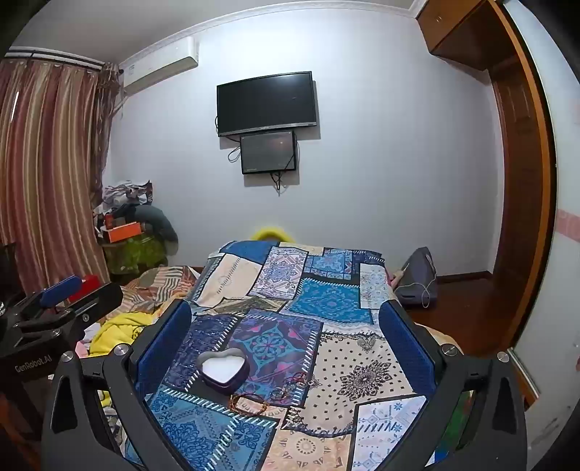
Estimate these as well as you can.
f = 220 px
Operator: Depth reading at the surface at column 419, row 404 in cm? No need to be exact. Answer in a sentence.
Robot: It's roughly 22 cm from the lens.
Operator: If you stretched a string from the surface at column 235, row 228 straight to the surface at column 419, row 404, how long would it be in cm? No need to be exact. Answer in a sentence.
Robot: It comes to 169 cm.
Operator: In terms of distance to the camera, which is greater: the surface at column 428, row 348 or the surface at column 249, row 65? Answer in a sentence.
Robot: The surface at column 249, row 65 sits farther back.
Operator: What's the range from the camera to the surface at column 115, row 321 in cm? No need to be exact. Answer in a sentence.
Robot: The surface at column 115, row 321 sits about 54 cm away.
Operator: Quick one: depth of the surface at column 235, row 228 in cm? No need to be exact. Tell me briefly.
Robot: Around 177 cm.
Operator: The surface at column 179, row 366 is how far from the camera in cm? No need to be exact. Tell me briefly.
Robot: Somewhere near 38 cm.
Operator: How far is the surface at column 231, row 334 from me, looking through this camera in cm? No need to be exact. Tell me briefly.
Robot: Roughly 49 cm from the viewpoint.
